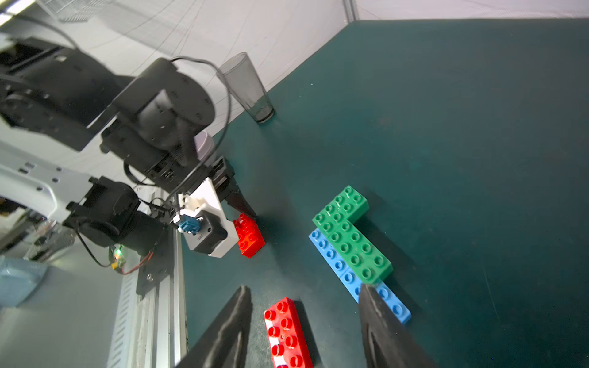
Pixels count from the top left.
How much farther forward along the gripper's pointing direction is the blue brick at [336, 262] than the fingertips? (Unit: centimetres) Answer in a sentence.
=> The axial distance from the jaws to the blue brick at [336, 262] is 11cm.
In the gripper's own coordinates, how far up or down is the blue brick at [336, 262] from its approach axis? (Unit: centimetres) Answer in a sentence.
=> The up/down move of the end effector in its own frame that lines it up with the blue brick at [336, 262] is 9cm down.
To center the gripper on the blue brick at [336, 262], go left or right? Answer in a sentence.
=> Relative to the gripper, the blue brick at [336, 262] is on the right.
